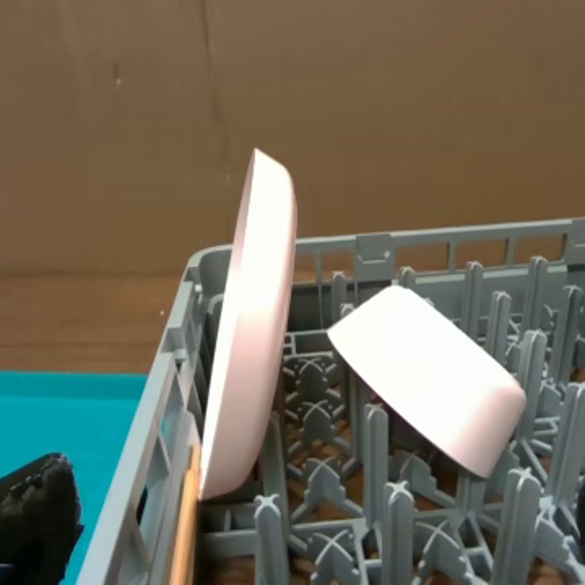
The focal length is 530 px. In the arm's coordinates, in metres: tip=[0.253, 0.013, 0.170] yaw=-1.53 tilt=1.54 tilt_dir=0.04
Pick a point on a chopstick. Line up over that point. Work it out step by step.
Chopstick: pixel (187, 561)
Spot straight below the gripper: below the picture
Offset right in the picture ≈ -0.068 m
Offset up in the picture ≈ 0.088 m
Picture right, in the arm's axes = (cos(yaw), sin(yaw)) = (cos(-1.53), sin(-1.53)) = (0.041, -0.999)
Picture up, in the arm's axes = (-sin(yaw), cos(yaw)) = (0.999, 0.041)
Move = offset right × picture right + offset up × picture up = -0.068 × (0.041, -0.999) + 0.088 × (0.999, 0.041) = (0.085, 0.072) m
Target = tip + move = (0.253, 0.013) + (0.085, 0.072) = (0.338, 0.085) m
Length of the move = √(0.085² + 0.072²) = 0.111 m
Already lined up (within 0.02 m)? 0.111 ≥ 0.02, so no
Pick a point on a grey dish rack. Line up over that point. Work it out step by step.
Grey dish rack: pixel (356, 511)
Spot straight below the gripper: below the picture
Offset right in the picture ≈ 0.010 m
Offset up in the picture ≈ 0.142 m
Picture right, in the arm's axes = (cos(yaw), sin(yaw)) = (cos(-1.53), sin(-1.53)) = (0.041, -0.999)
Picture up, in the arm's axes = (-sin(yaw), cos(yaw)) = (0.999, 0.041)
Move = offset right × picture right + offset up × picture up = 0.010 × (0.041, -0.999) + 0.142 × (0.999, 0.041) = (0.142, -0.004) m
Target = tip + move = (0.253, 0.013) + (0.142, -0.004) = (0.395, 0.009) m
Length of the move = √(0.142² + (-0.004)²) = 0.142 m
Already lined up (within 0.02 m)? 0.142 ≥ 0.02, so no
